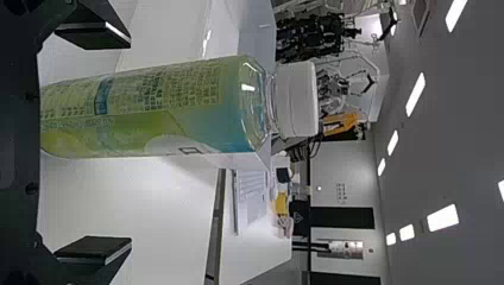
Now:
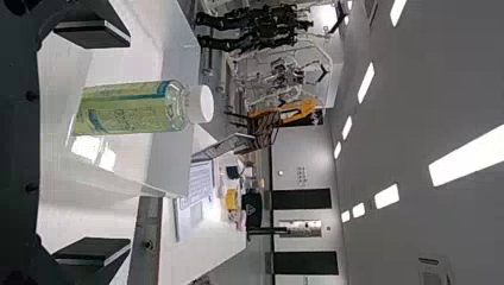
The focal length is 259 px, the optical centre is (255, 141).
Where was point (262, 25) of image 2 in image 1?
[308, 34]
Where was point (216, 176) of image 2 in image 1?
[269, 176]
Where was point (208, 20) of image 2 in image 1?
hidden
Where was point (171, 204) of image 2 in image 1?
[231, 195]
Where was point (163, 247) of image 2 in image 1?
[224, 238]
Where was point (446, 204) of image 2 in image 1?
out of view
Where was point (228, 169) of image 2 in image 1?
[279, 171]
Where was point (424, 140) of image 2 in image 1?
[490, 155]
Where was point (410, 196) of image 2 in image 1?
[475, 218]
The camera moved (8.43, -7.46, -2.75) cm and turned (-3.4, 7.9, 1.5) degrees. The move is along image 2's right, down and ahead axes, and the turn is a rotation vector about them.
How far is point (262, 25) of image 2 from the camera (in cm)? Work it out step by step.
Same point in image 1: (308, 34)
Lens distortion: small
Corrected for the turn = (308, 34) rotated by (3.4, -7.9, -1.5) degrees = (269, 17)
Shift in y = 17 - 25 = -8 px, too small to triangulate
Estimated depth ≈ 284.0 cm
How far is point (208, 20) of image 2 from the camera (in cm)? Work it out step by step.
Same point in image 1: hidden, so can't triangulate
Estimated depth ≈ 289.7 cm
